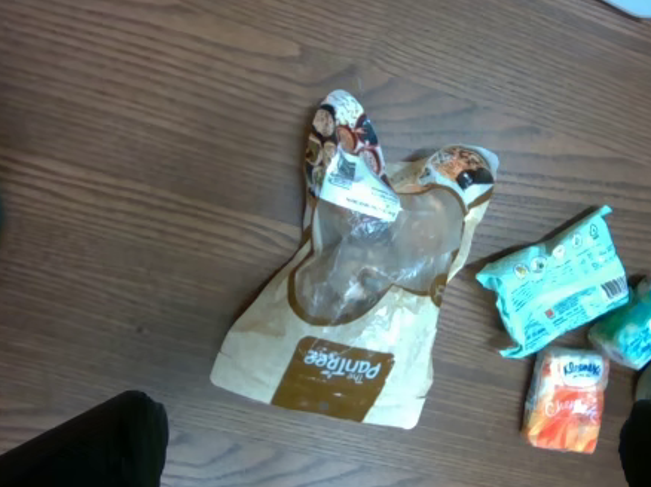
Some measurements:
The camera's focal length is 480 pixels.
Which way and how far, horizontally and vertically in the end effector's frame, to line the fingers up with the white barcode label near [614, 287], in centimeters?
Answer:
right by 16.9 centimeters / down by 11.2 centimeters
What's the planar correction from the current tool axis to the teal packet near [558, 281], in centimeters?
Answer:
right by 12.3 centimeters / down by 10.3 centimeters
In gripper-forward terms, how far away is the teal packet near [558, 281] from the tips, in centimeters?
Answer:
about 23.6 centimeters
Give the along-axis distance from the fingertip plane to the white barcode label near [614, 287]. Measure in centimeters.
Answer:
about 24.3 centimeters
